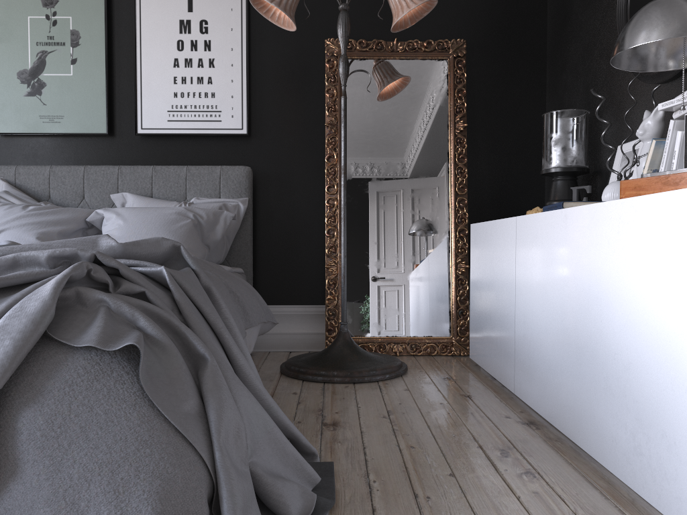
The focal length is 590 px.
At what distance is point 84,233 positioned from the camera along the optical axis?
373cm

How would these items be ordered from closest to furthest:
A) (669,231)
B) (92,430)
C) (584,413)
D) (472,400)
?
(92,430)
(669,231)
(584,413)
(472,400)

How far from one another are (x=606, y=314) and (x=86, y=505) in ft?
5.07

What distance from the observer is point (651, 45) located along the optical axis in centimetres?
184

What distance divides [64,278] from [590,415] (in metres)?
1.68

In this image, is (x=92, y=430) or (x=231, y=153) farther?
(x=231, y=153)

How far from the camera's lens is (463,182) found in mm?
4116

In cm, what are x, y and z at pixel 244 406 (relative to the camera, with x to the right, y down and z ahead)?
(-28, 39, 169)

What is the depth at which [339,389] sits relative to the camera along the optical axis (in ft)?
10.1

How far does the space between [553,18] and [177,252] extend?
3321 millimetres

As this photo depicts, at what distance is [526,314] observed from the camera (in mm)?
2642

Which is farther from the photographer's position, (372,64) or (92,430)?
(372,64)

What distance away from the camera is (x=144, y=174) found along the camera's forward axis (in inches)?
159

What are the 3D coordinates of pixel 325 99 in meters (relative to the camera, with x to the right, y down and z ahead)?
(-0.13, -1.20, 4.19)

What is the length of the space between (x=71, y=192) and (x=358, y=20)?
2.30 meters

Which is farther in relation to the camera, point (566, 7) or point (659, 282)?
point (566, 7)

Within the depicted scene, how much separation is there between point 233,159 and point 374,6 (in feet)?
4.79

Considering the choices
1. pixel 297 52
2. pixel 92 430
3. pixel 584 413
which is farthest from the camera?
pixel 297 52

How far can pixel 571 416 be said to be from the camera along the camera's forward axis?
2138mm

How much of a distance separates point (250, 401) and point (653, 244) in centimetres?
119

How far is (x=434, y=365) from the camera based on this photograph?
371cm

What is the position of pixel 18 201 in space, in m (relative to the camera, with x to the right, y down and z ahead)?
(-2.07, -0.43, 3.79)

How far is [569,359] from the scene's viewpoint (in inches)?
84.9
